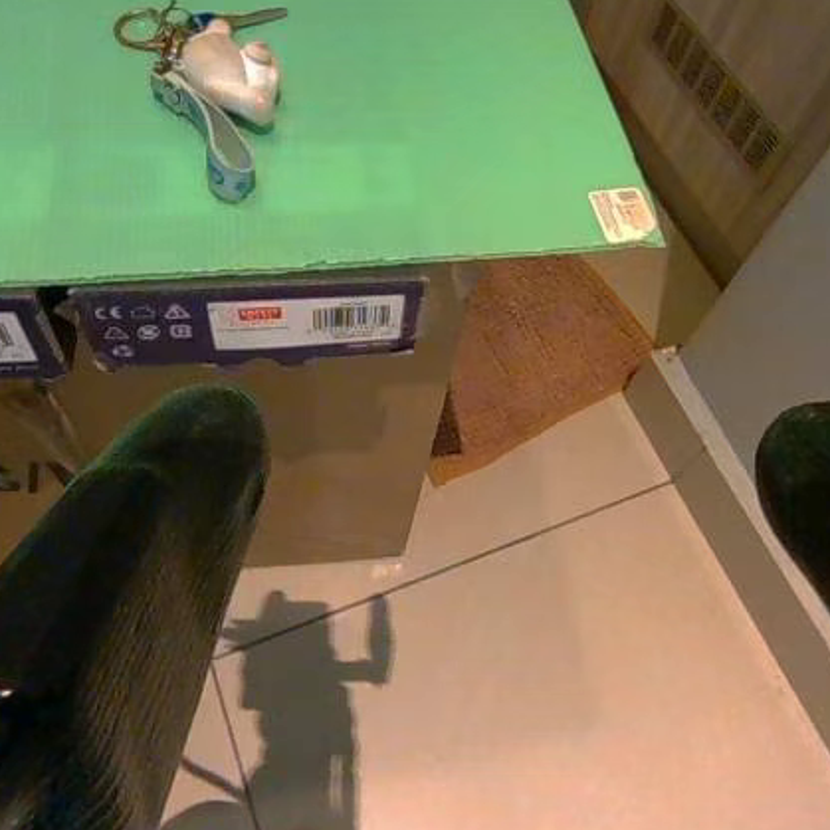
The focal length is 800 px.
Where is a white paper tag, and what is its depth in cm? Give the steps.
Location: (347, 319)
Opposite edges: (211, 326), (403, 317)
Size in the image = sqrt((403 - 211)**2 + (326 - 317)**2) = 192 px
True size ~ 7.4 cm
Depth = focal length * true size / size in the image = 800 * 7.4 / 192 = 30.8 cm
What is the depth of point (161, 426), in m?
0.085
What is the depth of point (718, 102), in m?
0.869
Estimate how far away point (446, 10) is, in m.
0.388
